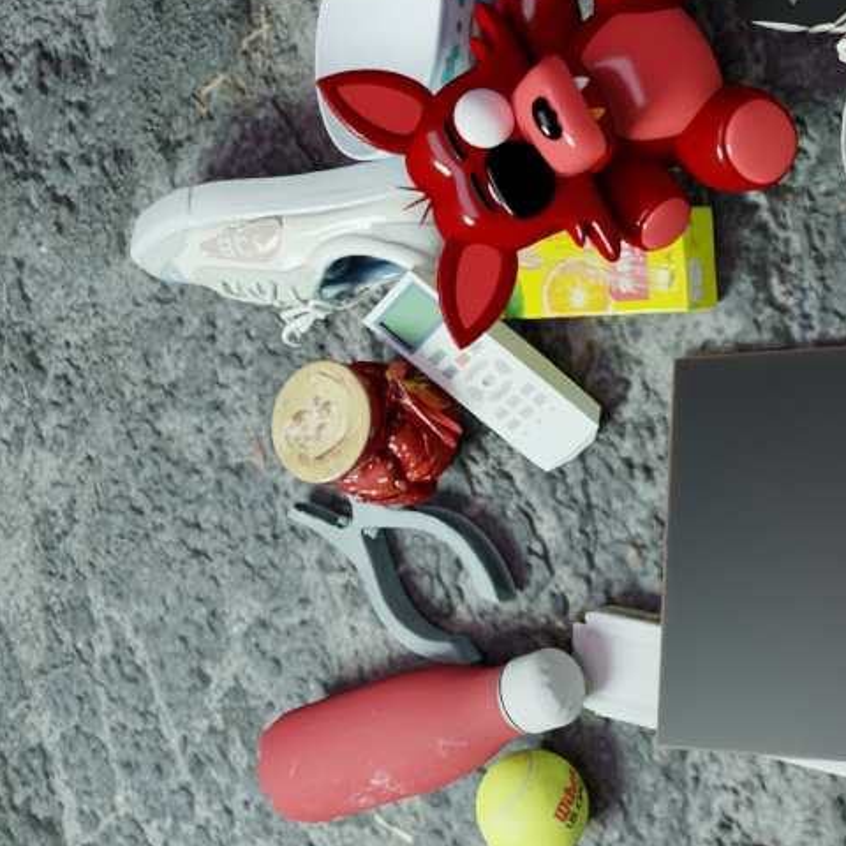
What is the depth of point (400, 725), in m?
0.929
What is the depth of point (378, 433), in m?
0.892
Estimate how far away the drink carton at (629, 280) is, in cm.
89.6
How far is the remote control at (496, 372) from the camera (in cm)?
91.9
